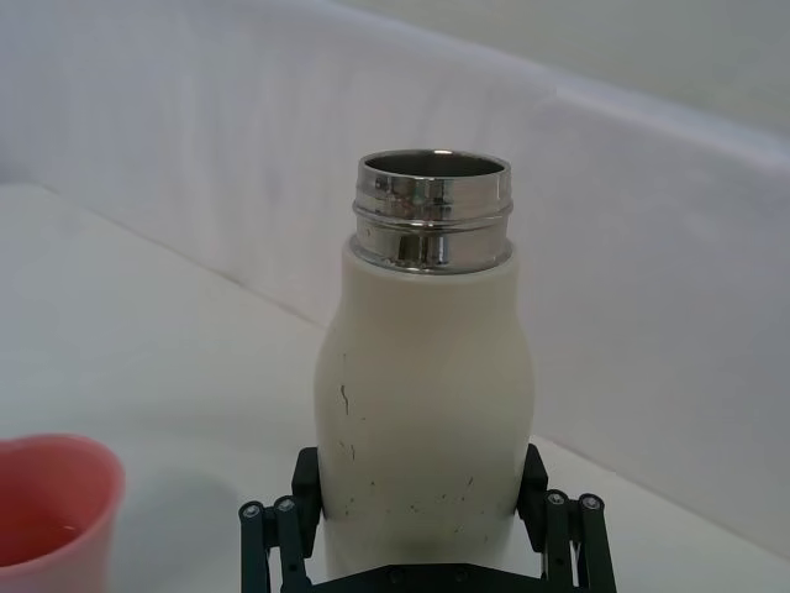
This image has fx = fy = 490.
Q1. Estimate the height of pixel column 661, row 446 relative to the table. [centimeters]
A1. 4.8

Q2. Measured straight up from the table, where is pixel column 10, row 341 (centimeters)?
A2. 0.0

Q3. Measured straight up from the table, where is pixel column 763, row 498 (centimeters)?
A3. 4.4

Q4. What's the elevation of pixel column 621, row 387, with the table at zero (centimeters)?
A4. 8.4

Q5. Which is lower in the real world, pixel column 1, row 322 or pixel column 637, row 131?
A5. pixel column 1, row 322

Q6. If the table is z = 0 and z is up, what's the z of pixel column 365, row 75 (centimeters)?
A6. 25.3

